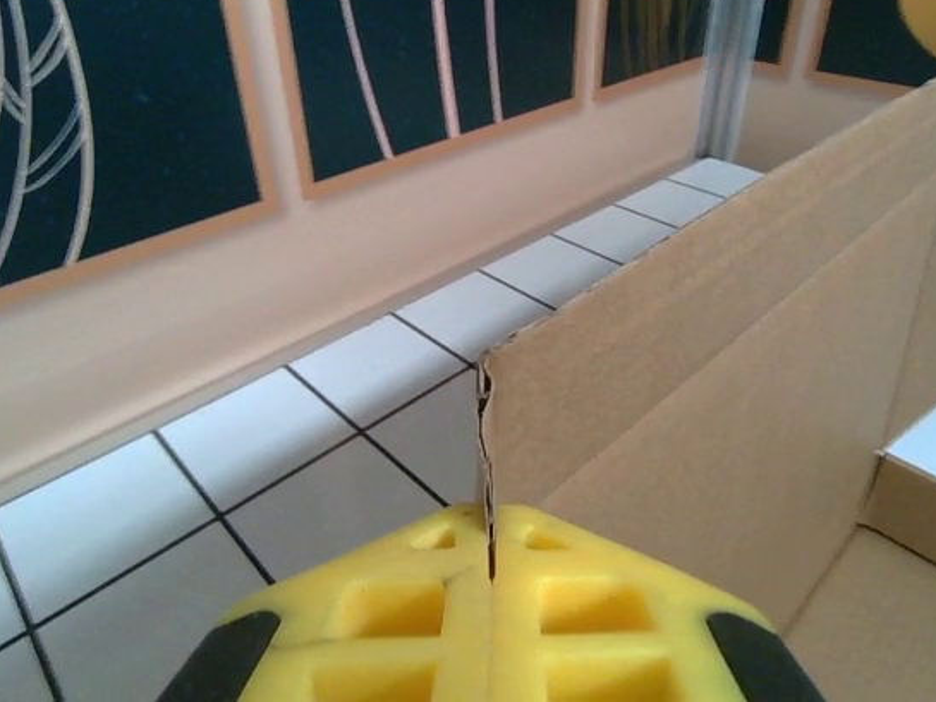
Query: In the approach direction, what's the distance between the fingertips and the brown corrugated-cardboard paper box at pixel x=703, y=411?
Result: Around 2.6 in
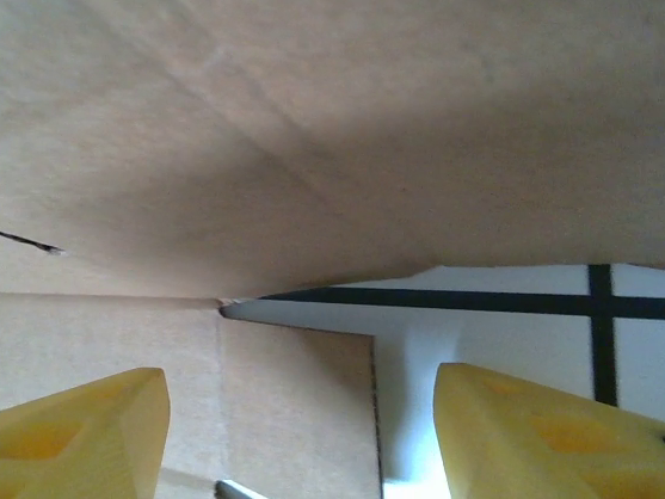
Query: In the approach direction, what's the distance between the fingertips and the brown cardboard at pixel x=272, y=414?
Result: Around 0.8 in
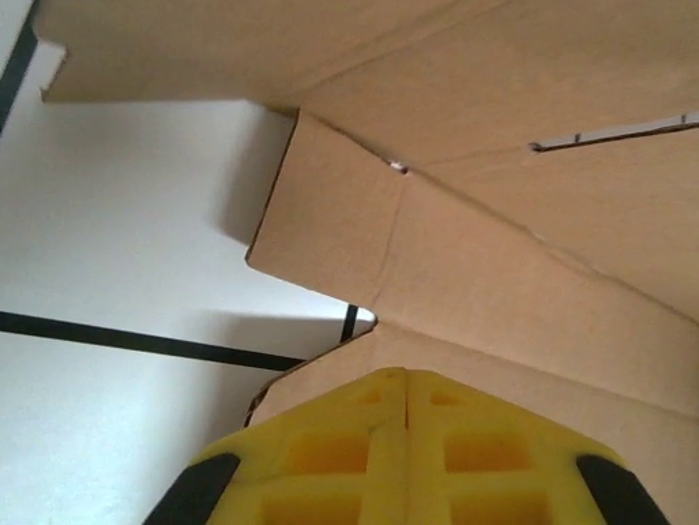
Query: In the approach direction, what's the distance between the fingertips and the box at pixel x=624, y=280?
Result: Around 5.6 in
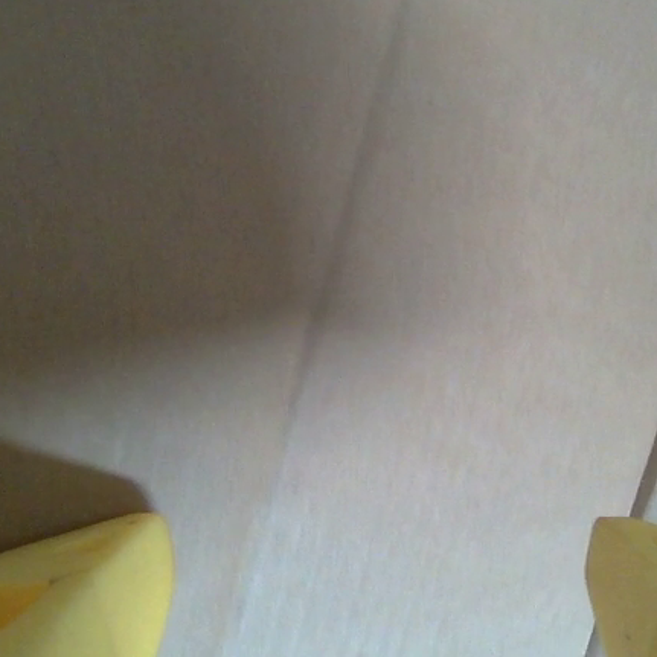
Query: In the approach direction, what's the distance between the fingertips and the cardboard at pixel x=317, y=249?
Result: Around 1.4 in
